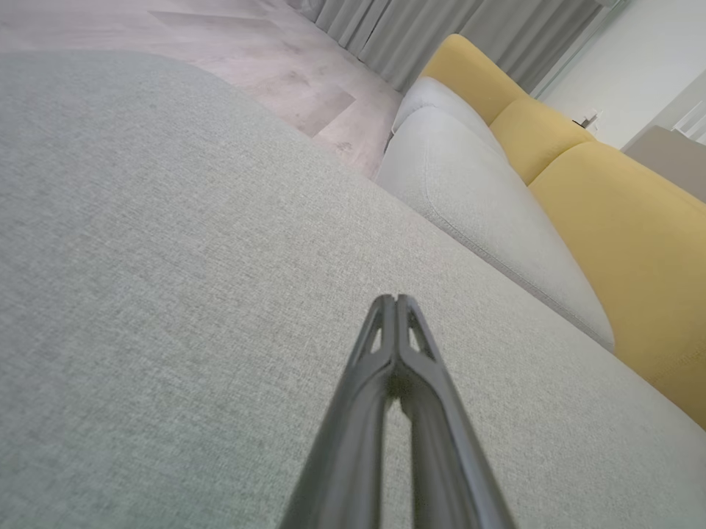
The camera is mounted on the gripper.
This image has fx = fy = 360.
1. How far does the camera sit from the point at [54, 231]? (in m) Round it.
That's 0.16 meters.
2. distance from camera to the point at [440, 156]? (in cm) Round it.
Approximately 83 centimeters.
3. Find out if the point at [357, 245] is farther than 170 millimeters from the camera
Yes.
